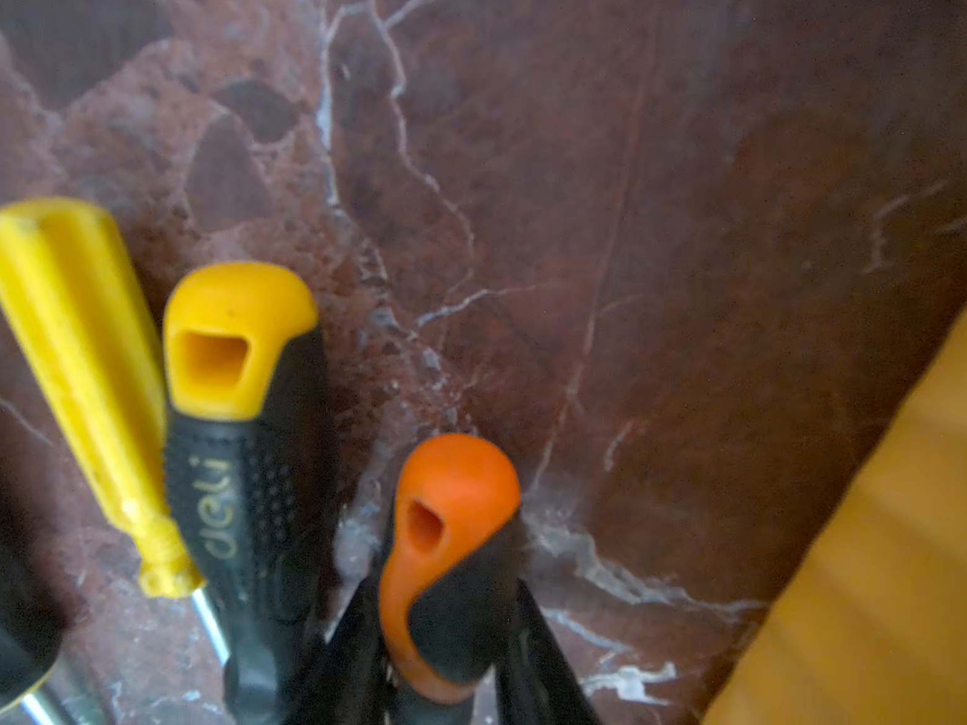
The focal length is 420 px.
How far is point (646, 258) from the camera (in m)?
0.074
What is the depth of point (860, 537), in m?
0.076
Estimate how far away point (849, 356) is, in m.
0.079
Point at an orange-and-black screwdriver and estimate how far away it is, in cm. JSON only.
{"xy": [454, 555], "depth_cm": 6.6}
